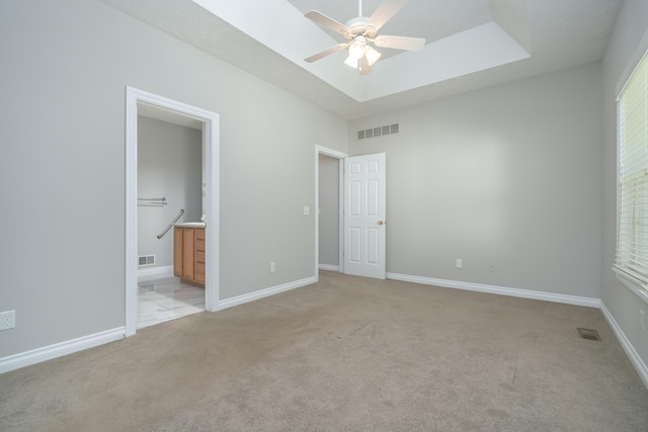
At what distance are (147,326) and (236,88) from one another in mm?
2744

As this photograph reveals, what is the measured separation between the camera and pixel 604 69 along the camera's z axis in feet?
10.9

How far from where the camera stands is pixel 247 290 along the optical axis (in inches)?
148

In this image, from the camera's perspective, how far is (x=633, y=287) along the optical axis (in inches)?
85.5

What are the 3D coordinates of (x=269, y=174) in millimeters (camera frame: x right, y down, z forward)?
(-721, -553, 4055)

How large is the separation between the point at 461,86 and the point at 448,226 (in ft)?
6.49

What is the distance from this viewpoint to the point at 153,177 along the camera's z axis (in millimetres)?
5621

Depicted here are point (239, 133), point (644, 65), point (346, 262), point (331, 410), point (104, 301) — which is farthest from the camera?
point (346, 262)

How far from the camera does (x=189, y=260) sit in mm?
4469

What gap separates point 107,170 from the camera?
2555 millimetres

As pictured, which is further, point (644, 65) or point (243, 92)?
point (243, 92)

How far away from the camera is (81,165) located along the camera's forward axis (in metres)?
2.42

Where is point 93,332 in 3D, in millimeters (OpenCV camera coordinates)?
(-1871, 946, 2473)

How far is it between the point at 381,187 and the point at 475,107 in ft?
5.85

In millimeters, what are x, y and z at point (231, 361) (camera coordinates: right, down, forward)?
(-681, 1072, 2238)

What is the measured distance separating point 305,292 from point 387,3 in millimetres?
3366

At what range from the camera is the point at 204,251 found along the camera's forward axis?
420cm

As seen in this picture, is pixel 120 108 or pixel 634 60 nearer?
pixel 634 60

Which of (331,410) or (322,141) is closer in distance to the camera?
(331,410)

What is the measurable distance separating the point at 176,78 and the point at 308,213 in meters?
2.48

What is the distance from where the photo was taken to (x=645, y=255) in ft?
6.77

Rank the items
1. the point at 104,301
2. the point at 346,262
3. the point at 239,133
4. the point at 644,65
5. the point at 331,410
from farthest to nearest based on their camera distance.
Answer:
1. the point at 346,262
2. the point at 239,133
3. the point at 104,301
4. the point at 644,65
5. the point at 331,410

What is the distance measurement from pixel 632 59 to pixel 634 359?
214 centimetres
